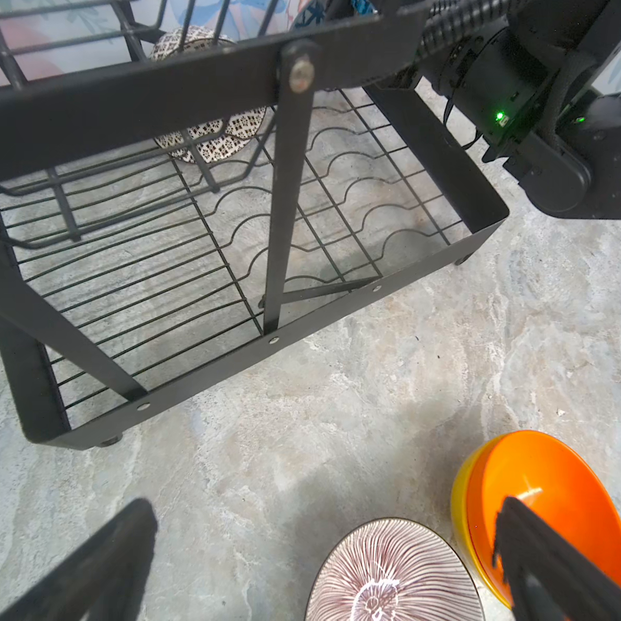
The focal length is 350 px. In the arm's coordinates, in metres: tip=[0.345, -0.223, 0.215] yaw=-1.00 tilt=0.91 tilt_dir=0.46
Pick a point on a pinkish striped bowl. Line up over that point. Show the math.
Pinkish striped bowl: pixel (391, 577)
Where the gripper would land: (283, 501)
Offset right in the image ~ 0.080 m
Offset up in the image ~ -0.046 m
Image right, in the arm's axes = (cos(yaw), sin(yaw)) = (cos(-1.00), sin(-1.00)) = (0.540, -0.841)
Image up, in the arm's axes = (-sin(yaw), cos(yaw)) = (0.841, 0.540)
Move = offset right * image right + offset up * image up = 0.080 * (0.540, -0.841) + (-0.046) * (0.841, 0.540) = (0.005, -0.092) m
Target = tip + move = (0.345, -0.223) + (0.005, -0.092) = (0.350, -0.315) m
Distance to move = sqrt(0.005**2 + (-0.092)**2) = 0.092 m
Lined up already (within 0.02 m)? 0.092 >= 0.02, so no
